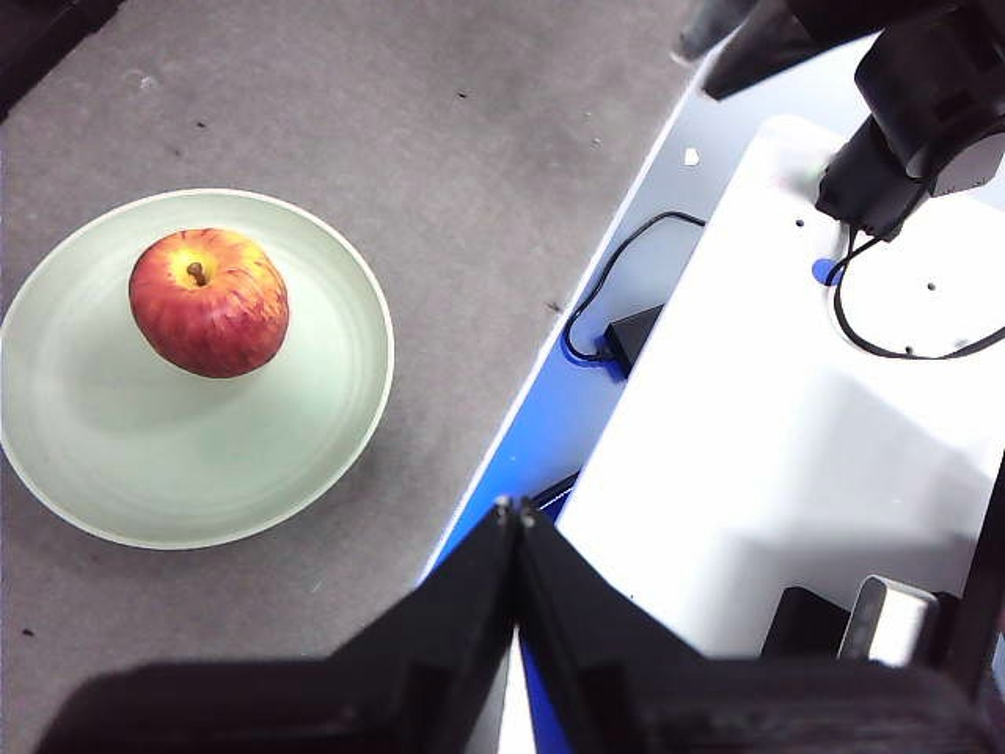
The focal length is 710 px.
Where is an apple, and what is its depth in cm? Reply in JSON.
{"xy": [208, 294], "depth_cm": 33.9}
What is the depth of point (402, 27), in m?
0.492
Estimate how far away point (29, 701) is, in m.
0.343
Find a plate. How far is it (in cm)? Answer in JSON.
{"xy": [159, 456], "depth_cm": 38.1}
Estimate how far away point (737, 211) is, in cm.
46.5
